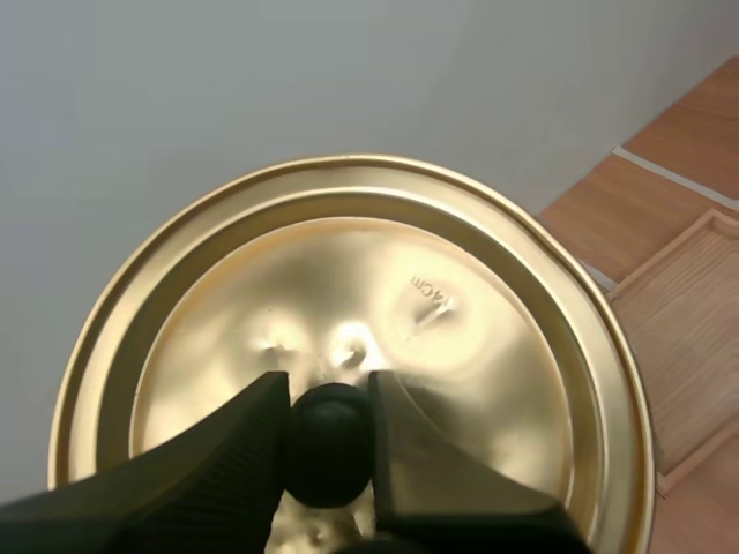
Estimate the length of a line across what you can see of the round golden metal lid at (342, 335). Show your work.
Real size ≈ 16.1 cm
Opposite edges: (96, 306), (636, 371)
Size in pixels = √((636 − 96)² + (371 − 306)²) = 544 px
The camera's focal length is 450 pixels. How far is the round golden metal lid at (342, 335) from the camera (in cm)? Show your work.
Distance = focal length × real size ÷ size in pixels = 450 × 16.1 ÷ 544 = 13.3 cm
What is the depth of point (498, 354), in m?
0.14
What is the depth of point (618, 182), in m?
0.57
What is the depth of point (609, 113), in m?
0.54
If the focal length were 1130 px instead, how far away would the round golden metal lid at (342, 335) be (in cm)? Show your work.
Distance = focal length × real size ÷ size in pixels = 1130 × 16.1 ÷ 544 = 33.4 cm
